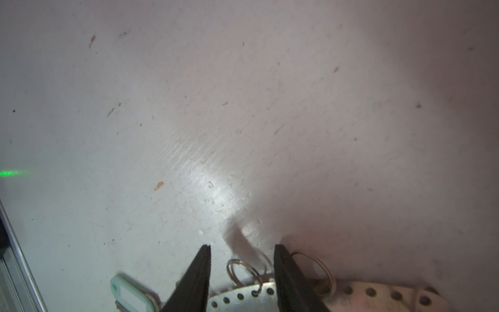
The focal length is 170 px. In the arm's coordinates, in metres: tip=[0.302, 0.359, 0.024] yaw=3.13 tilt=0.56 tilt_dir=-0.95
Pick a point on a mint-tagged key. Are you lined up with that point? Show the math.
Mint-tagged key: pixel (126, 293)
Going straight down, the gripper lands at: (243, 244)
Gap right in the image ≈ -0.101 m
Gap up in the image ≈ -0.055 m
Image right, in the arm's axes = (cos(yaw), sin(yaw)) = (cos(3.13), sin(3.13)) = (-1.000, 0.012)
Image up, in the arm's axes = (-sin(yaw), cos(yaw)) = (-0.012, -1.000)
Move = gap right × image right + gap up × image up = -0.101 × (-1.000, 0.012) + (-0.055) × (-0.012, -1.000) = (0.102, 0.054) m
Target = tip + move = (0.302, 0.359) + (0.102, 0.054) = (0.404, 0.413) m
Length of the move = √(0.102² + 0.054²) = 0.115 m
Lined up (within 0.02 m)? 0.115 ≥ 0.02, so no
